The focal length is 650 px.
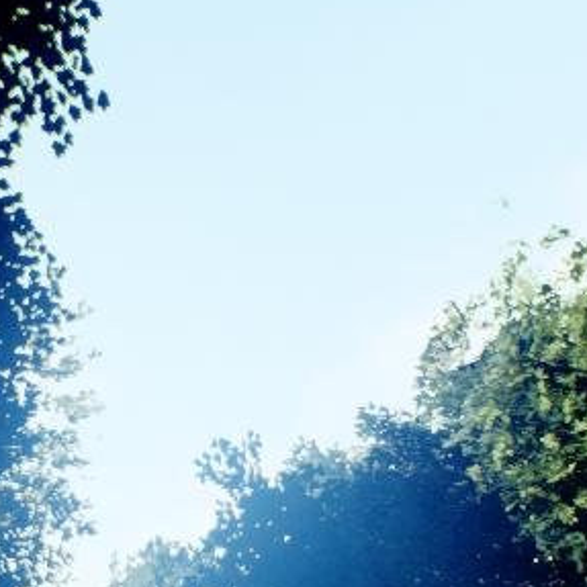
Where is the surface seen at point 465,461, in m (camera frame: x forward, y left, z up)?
(73.78, -18.77, -18.94)

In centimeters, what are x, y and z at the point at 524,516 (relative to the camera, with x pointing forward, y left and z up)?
(6671, -2299, -2268)

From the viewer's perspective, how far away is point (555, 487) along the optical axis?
2486 inches

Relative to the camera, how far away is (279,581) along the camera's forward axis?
972 cm

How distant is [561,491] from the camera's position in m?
62.4

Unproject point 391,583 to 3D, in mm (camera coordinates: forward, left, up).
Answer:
(9242, -1459, -4251)

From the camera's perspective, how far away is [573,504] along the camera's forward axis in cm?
6164

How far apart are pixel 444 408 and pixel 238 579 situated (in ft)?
219

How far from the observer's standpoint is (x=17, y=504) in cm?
3103

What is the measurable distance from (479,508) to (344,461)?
15425 mm

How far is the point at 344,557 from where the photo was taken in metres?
9.94

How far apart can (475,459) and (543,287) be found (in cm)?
4084

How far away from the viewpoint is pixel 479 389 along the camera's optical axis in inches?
2697

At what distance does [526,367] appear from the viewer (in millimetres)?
34600

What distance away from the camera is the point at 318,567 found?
10.3 m
